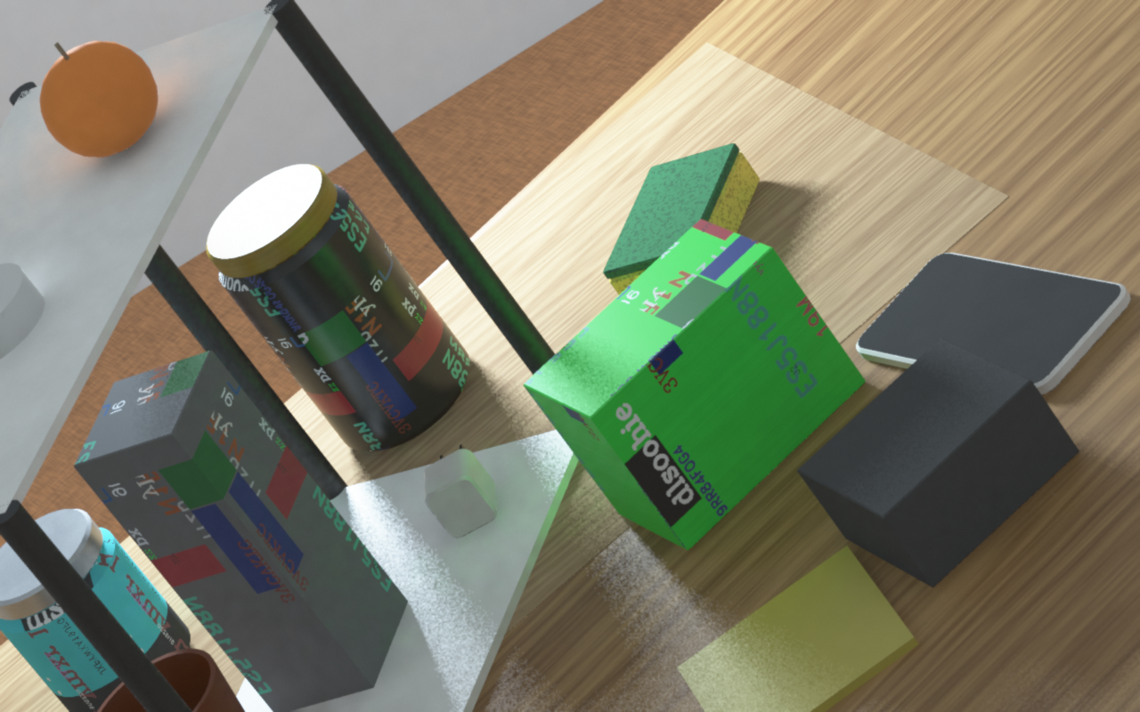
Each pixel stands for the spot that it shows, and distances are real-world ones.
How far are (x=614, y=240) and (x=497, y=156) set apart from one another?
2.231 metres

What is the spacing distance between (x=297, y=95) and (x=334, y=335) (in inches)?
97.38

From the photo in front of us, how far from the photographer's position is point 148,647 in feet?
9.022

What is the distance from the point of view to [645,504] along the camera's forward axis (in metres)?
2.574

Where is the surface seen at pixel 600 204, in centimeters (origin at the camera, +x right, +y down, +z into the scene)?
(1.8, -8.9, 291.4)

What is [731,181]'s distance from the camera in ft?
9.195

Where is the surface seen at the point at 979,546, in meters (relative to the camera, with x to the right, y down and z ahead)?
(0.200, 0.093, 2.433)

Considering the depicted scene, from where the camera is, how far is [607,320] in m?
2.595

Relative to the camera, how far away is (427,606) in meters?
2.667

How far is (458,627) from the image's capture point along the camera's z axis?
263.4 centimetres

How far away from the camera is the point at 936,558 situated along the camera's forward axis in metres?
2.424

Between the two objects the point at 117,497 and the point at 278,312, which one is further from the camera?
the point at 278,312

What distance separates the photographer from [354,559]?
2.650 meters

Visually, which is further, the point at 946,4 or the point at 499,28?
the point at 499,28

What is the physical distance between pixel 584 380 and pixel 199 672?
0.816ft

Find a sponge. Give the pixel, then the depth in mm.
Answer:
[679,206], 2795 mm

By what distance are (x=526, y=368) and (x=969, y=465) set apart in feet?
1.493

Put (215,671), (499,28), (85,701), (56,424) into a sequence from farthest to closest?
(499,28) → (85,701) → (215,671) → (56,424)
